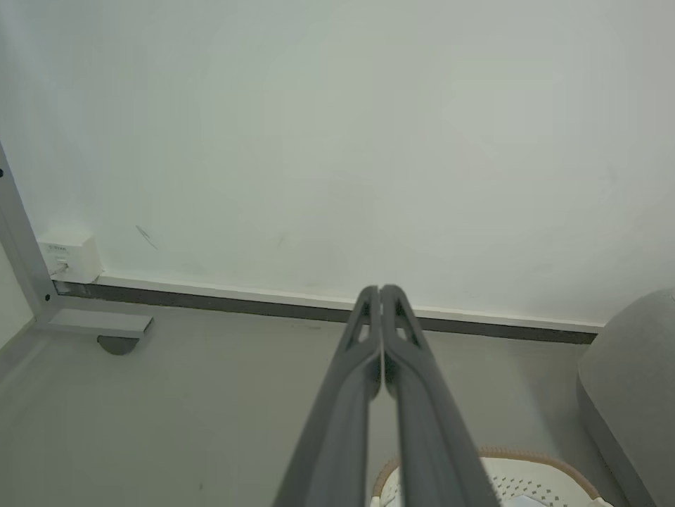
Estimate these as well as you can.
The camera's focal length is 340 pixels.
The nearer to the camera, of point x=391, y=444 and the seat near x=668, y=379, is the seat near x=668, y=379.
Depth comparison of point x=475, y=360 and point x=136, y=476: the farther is point x=475, y=360.
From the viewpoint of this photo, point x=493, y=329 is 816 mm away.
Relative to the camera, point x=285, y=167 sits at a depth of 637 mm.
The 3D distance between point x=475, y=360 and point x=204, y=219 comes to 662 mm.
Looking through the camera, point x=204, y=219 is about 695 mm away.
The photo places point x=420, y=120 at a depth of 586 mm.
